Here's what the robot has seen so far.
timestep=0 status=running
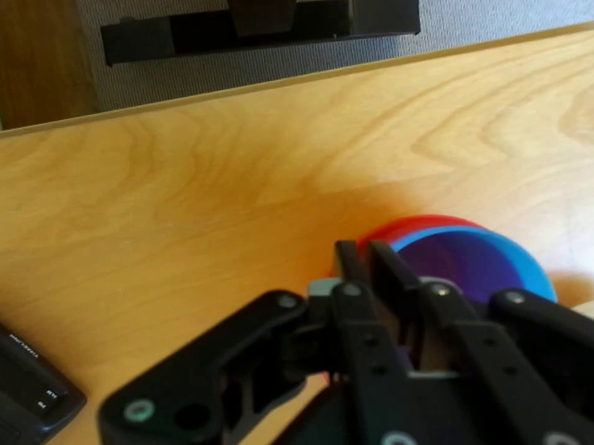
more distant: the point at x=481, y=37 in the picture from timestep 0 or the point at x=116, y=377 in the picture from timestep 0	point at x=481, y=37 in the picture from timestep 0
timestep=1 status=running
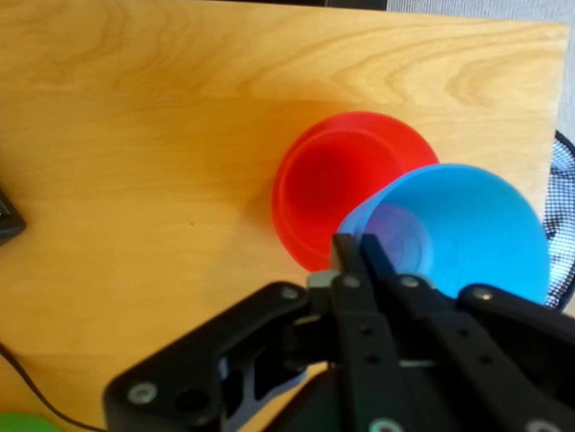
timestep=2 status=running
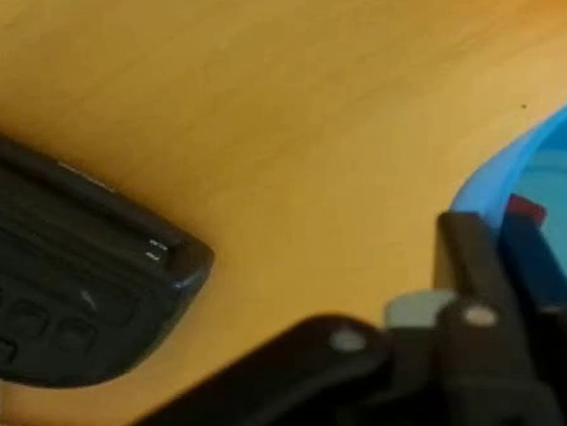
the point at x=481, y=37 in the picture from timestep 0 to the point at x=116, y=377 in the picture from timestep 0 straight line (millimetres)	1032
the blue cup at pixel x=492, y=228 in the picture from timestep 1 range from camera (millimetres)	196
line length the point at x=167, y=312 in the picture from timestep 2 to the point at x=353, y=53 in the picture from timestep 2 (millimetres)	106
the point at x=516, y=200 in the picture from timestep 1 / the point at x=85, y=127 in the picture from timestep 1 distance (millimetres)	278
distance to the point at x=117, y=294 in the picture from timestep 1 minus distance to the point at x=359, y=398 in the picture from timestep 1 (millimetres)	262
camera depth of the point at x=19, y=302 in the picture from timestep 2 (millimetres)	287
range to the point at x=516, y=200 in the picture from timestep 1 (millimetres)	182
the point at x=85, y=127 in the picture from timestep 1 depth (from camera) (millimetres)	313
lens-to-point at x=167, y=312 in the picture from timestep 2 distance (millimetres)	292
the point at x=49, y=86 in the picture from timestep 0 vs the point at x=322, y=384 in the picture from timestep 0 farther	point at x=49, y=86 in the picture from timestep 0
